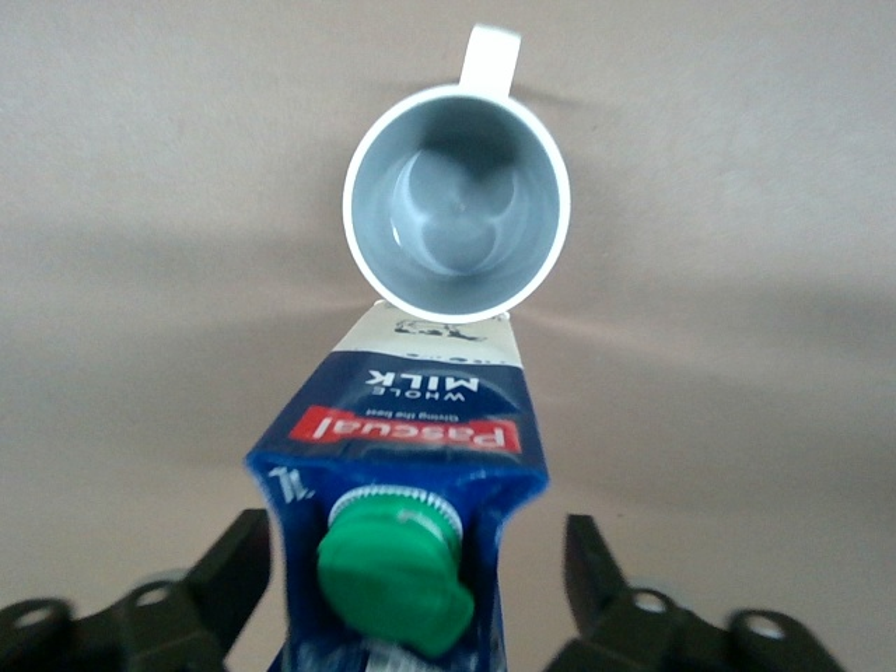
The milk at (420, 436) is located 5.5cm from the end effector's fingertips.
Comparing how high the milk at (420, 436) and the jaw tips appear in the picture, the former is higher.
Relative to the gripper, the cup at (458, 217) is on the right.
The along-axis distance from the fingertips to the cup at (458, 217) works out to 12.0cm.
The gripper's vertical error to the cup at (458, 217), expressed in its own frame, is 11.5cm up.
